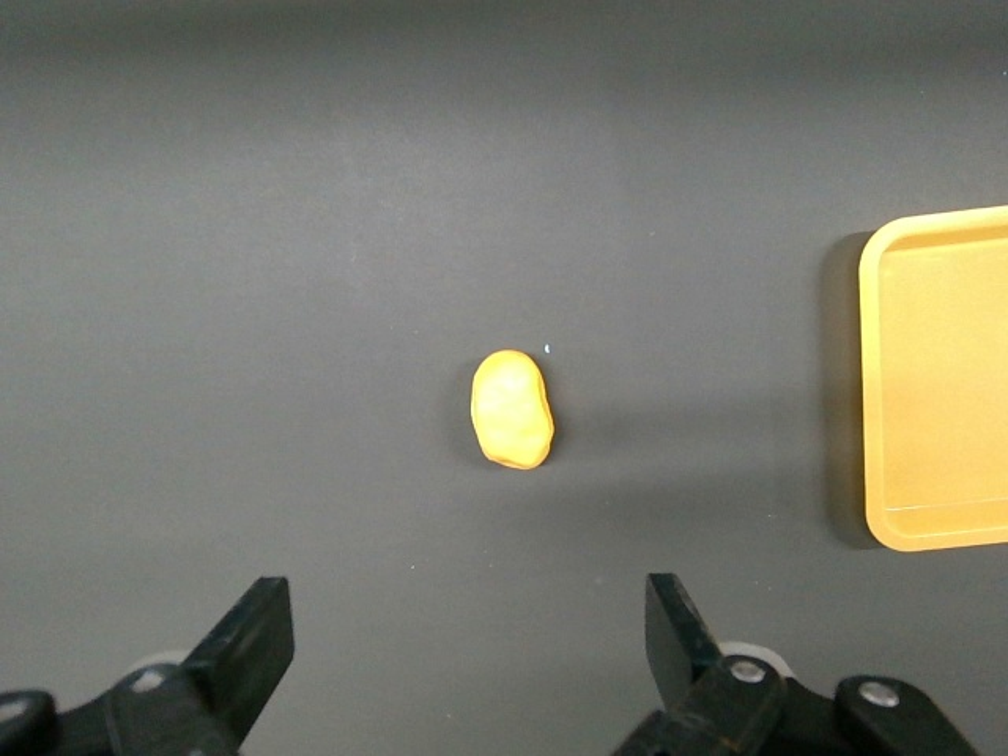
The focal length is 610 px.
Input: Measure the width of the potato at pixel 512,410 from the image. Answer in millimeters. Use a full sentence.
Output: The potato at pixel 512,410 is roughly 59 mm across.
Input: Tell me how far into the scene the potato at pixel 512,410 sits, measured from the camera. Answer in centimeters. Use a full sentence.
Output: Along the camera's viewing axis, the potato at pixel 512,410 is 44.9 cm out.
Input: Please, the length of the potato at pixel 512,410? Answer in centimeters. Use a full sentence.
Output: Tip to tip, the potato at pixel 512,410 measures about 9.1 cm.
